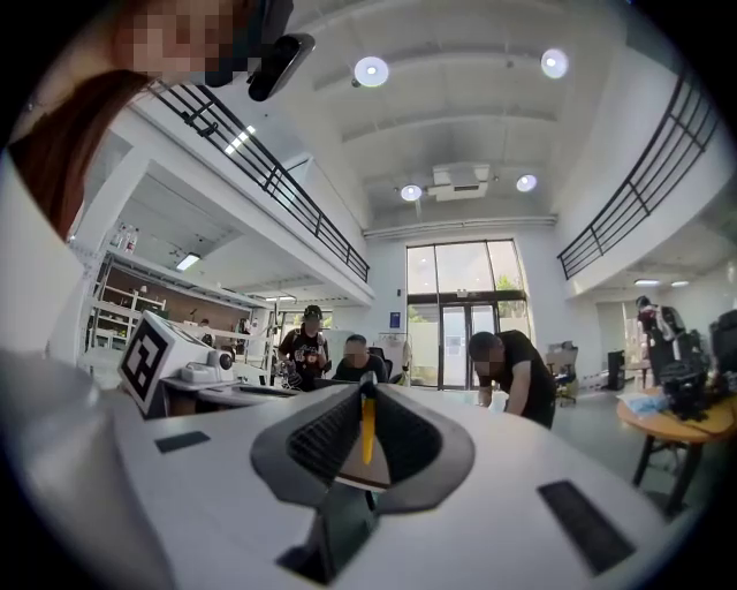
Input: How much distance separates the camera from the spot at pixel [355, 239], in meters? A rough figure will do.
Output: around 4.86 m
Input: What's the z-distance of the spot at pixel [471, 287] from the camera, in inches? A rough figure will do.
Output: around 175 in
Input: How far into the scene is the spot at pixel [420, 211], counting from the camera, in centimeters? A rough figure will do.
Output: around 466 cm
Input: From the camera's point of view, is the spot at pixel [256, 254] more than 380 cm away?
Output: no
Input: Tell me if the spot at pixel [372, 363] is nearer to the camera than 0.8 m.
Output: no
